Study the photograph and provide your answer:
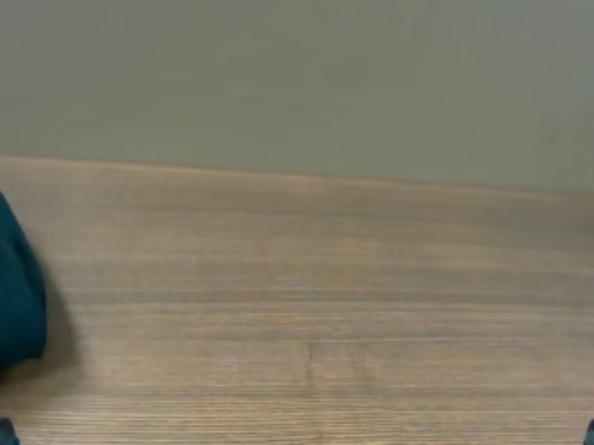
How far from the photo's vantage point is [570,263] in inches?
20.61

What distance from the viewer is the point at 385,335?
40.0 cm

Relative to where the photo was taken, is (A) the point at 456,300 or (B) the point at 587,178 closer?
(A) the point at 456,300

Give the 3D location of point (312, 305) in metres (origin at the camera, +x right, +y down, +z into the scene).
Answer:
(0.012, 0.062, 0.422)

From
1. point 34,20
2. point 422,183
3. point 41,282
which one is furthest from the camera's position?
point 422,183

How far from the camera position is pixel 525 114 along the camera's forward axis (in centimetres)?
61.3

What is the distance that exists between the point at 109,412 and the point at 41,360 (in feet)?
0.201

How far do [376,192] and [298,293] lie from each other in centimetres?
21.4

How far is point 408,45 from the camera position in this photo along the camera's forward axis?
0.561 metres

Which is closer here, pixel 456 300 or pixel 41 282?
pixel 41 282

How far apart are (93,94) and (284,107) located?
0.601 ft

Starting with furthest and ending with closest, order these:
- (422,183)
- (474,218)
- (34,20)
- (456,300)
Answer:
(422,183) > (474,218) > (34,20) > (456,300)

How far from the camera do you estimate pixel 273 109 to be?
0.580 metres

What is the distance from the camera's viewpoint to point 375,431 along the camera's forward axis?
0.322m

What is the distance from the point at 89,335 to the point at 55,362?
0.029 m

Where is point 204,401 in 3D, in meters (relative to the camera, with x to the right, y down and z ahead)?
(-0.053, 0.103, 0.328)

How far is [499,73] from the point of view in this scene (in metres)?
0.586

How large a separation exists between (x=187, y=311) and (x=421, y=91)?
0.338m

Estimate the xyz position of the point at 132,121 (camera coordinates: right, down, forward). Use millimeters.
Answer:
(-161, -99, 571)

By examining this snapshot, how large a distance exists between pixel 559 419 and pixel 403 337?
0.110 metres

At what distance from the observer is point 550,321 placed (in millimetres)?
439

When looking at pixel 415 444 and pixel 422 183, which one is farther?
pixel 422 183

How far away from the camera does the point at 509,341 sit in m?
0.411
